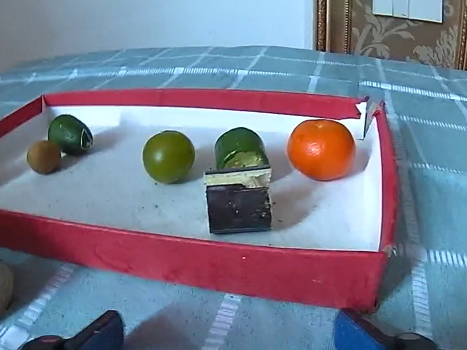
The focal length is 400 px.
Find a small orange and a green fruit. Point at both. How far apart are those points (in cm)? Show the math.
Small orange: at (320, 147), depth ~ 24.2 cm
Green fruit: at (170, 152), depth ~ 24.9 cm
Difference in the image plane ~ 9.5 cm
Depth difference = 24.9 - 24.2 = 0.7 cm
Straight-line distance = sqrt(difference in the image plane**2 + depth difference**2) = sqrt(9.5**2 + 0.7**2) = 9.5 cm
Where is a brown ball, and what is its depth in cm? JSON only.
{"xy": [43, 154], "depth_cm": 27.2}
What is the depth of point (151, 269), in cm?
18.3
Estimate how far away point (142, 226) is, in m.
0.23
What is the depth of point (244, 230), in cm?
21.1
